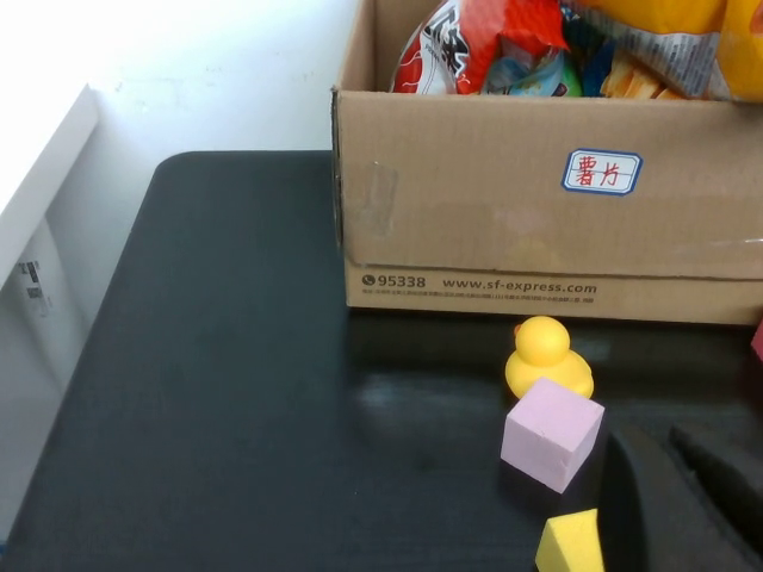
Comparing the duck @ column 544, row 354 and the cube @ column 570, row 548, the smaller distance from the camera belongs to the cube.
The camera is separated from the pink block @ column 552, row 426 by 0.365 meters.
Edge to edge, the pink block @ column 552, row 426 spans 0.046 meters.
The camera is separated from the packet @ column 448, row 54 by 0.421 meters.
